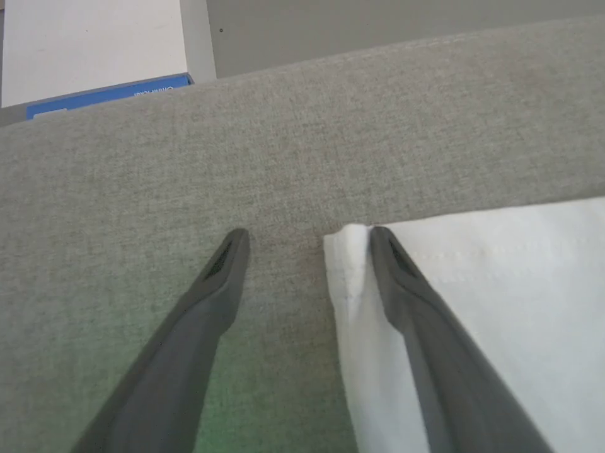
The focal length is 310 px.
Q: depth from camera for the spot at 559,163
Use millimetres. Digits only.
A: 111
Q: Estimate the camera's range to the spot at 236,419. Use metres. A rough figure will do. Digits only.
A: 0.10
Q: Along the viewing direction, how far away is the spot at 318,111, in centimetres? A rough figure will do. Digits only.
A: 12
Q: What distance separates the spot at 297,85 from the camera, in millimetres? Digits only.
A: 121
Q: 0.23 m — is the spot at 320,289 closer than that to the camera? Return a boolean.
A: true
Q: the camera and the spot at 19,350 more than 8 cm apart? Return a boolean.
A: true
